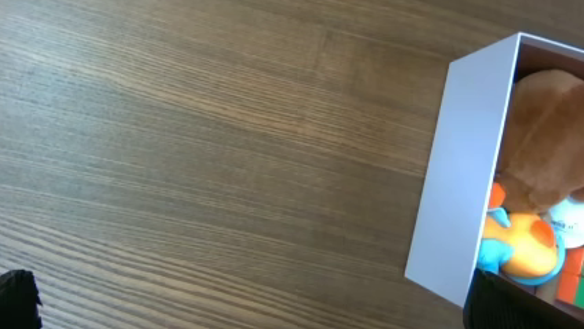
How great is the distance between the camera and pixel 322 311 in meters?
0.382

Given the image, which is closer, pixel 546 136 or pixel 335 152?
pixel 546 136

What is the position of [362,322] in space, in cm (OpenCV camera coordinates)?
(5.8, 13.1, 38.7)

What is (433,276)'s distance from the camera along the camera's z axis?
0.350 m

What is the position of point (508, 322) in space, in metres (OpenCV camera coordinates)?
(0.038, 0.028, 0.085)

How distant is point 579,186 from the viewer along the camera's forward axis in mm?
343

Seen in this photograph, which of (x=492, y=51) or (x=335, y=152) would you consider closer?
(x=492, y=51)

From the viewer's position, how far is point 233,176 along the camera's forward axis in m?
0.371

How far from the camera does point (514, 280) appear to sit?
0.377 metres

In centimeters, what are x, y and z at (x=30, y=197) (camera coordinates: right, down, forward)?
(-20.9, 2.7, 34.2)

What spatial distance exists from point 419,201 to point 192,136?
202 mm

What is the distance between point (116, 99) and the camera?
0.355 m

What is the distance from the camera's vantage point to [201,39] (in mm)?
368

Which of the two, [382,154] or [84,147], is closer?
[84,147]

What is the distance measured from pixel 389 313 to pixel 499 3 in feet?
0.966

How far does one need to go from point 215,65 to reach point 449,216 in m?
0.220

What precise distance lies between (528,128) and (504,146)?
0.066 ft

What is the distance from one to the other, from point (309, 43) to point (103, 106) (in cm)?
18.1

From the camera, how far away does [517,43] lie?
315 millimetres

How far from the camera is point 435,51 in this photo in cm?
40.4

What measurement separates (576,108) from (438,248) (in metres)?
0.139
